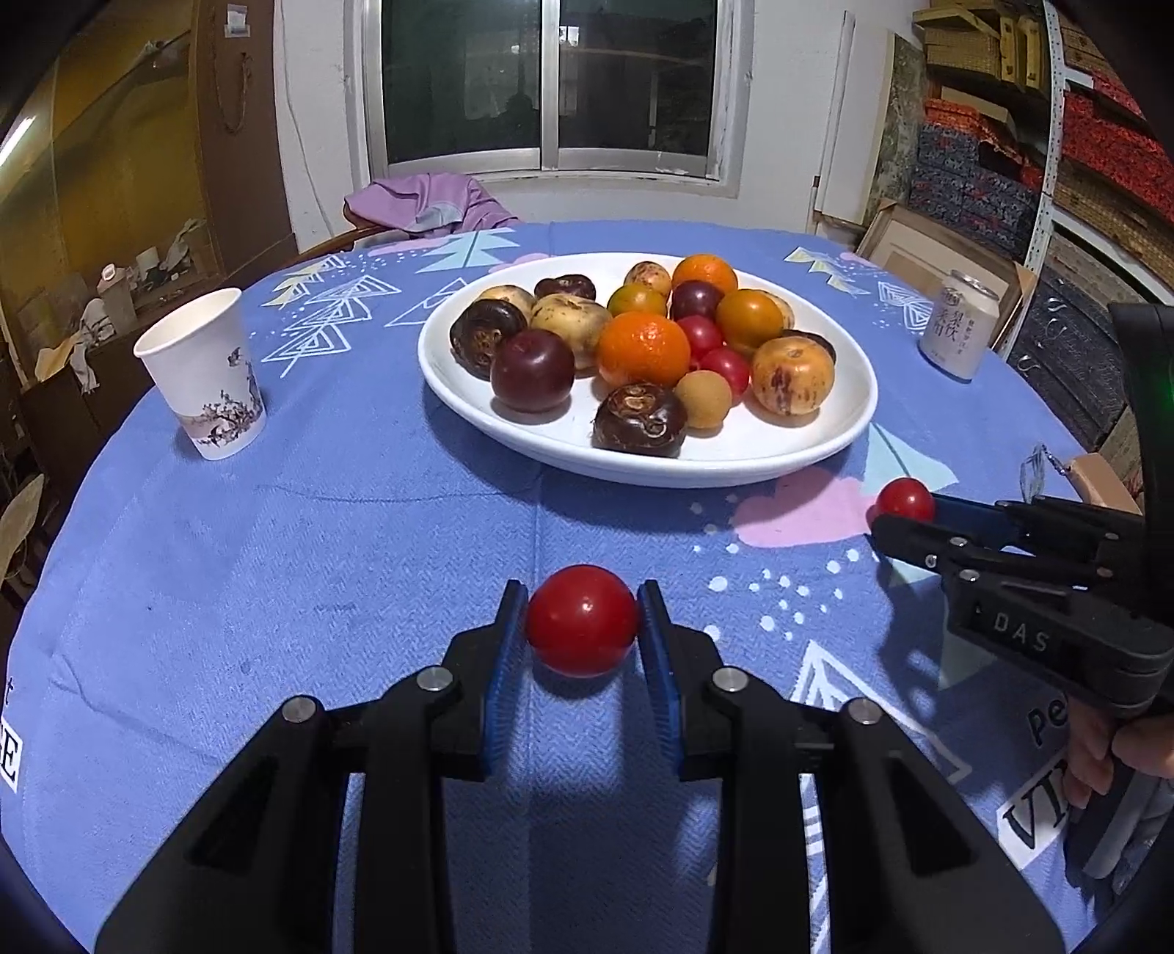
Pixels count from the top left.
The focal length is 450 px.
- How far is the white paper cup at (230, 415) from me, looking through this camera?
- About 19.4 centimeters.
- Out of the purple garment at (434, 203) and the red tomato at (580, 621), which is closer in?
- the red tomato
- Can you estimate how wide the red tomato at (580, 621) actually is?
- Around 2.8 centimeters across.
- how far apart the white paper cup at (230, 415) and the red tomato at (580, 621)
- Just about 22.6 centimeters.
